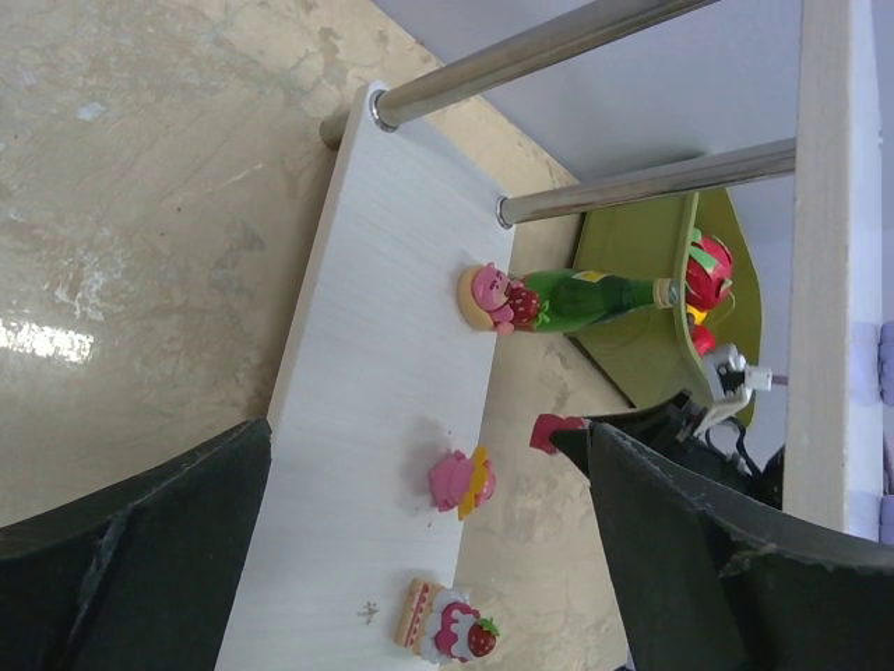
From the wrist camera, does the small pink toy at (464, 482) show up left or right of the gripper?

Right.

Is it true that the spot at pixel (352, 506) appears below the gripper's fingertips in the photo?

Yes.

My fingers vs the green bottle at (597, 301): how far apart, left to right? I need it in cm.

15 cm to the right.

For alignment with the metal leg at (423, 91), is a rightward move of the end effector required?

No.

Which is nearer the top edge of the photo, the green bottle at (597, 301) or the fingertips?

The green bottle at (597, 301).

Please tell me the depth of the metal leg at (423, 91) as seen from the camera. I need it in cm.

Around 37 cm.

